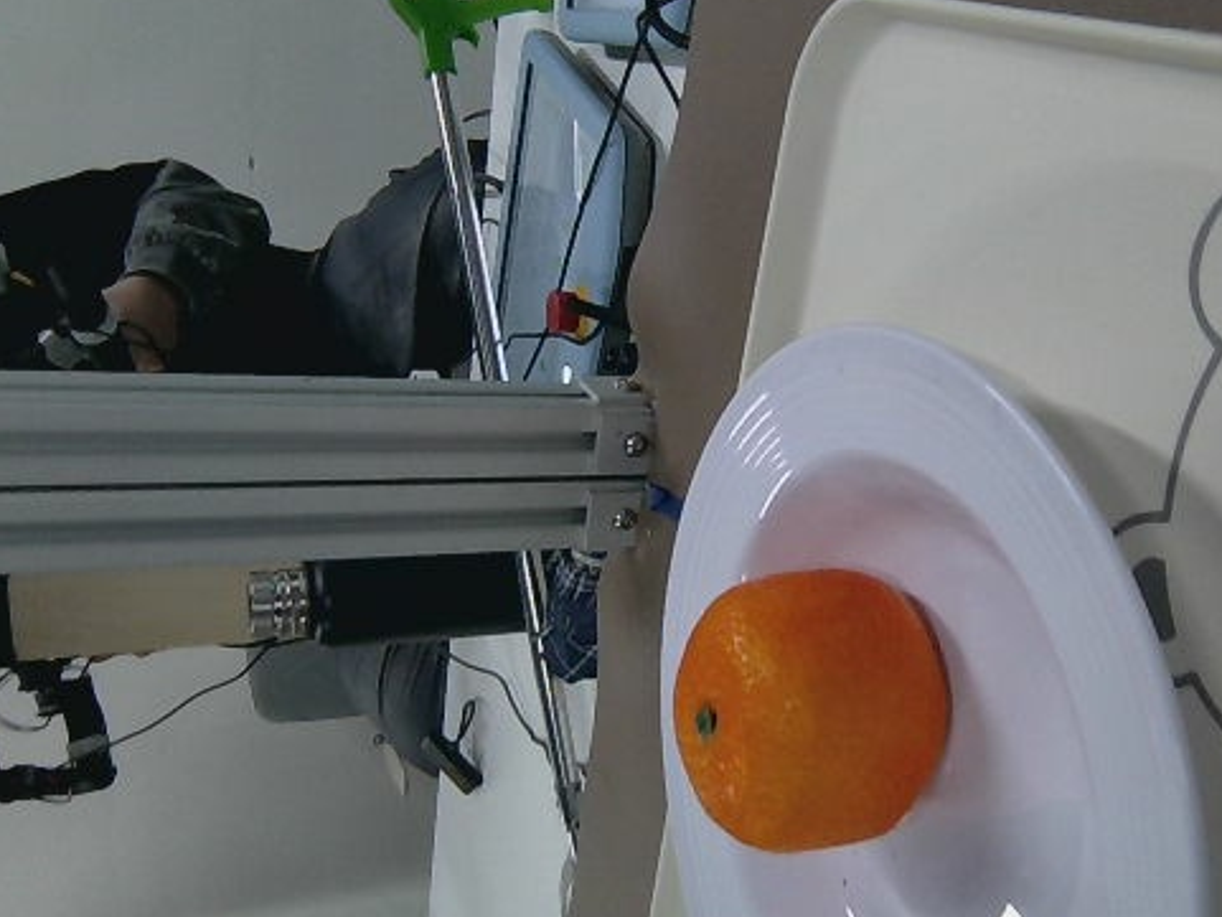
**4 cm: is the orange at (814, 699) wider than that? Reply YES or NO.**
YES.

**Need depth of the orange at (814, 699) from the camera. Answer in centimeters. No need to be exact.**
27 cm.

